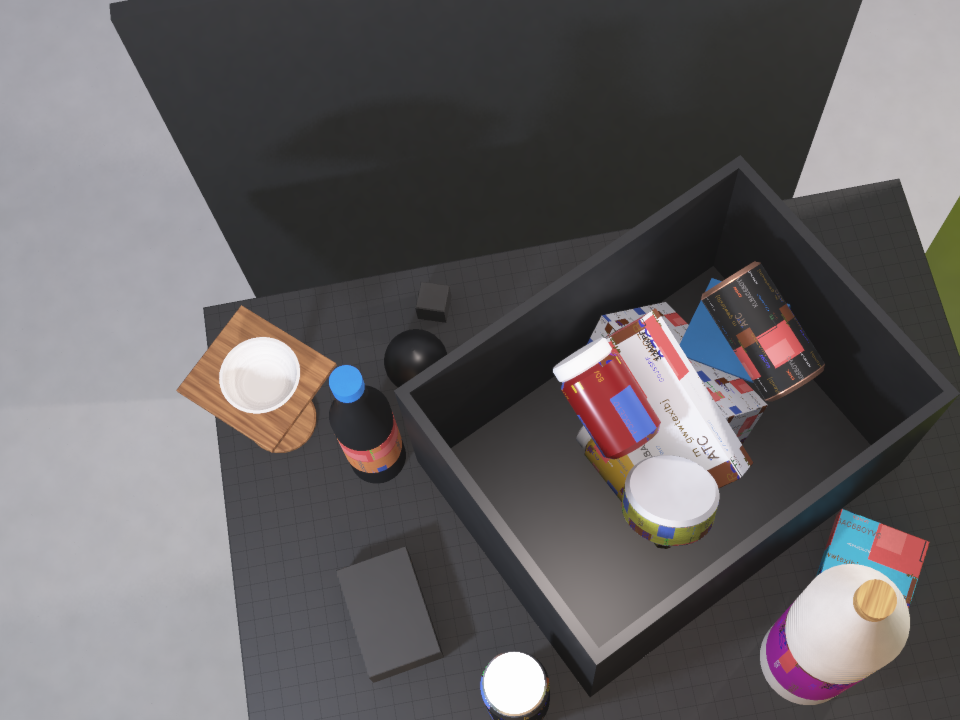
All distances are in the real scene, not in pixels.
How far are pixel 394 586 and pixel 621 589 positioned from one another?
228 mm

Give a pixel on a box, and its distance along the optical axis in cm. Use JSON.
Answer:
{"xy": [389, 614], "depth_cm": 129.4}

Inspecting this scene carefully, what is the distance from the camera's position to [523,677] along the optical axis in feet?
3.890

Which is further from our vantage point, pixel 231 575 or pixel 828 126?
pixel 828 126

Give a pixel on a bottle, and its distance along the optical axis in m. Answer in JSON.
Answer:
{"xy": [835, 634], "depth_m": 1.047}

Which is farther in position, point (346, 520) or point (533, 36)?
point (533, 36)

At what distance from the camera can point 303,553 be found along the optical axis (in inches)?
53.54

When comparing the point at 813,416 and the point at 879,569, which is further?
the point at 813,416

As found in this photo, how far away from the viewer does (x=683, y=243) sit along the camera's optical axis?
4.345ft

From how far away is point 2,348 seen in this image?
2.400 metres

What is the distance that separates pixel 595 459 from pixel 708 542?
14.4 centimetres

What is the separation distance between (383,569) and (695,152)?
78.6cm

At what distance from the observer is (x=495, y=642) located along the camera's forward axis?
4.320ft

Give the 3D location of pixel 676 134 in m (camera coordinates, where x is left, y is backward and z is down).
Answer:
(-0.259, -1.732, -0.297)

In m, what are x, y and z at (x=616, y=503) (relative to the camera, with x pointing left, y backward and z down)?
(-0.141, -1.358, 0.148)

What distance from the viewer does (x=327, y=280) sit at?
76.67 inches

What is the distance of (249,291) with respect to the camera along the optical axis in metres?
2.415

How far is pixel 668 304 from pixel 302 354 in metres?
0.410

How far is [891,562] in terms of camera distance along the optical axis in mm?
1295
